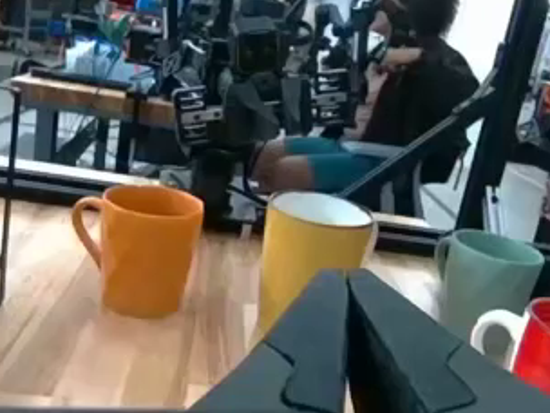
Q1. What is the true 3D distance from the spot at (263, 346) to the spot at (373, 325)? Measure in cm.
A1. Approx. 1.7cm

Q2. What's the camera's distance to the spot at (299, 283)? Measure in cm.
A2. Approx. 49.4cm

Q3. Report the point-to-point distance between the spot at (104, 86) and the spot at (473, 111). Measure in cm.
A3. Approx. 140.6cm

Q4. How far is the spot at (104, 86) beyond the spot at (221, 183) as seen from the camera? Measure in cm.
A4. Approx. 112.5cm

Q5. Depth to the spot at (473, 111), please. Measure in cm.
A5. Approx. 75.9cm

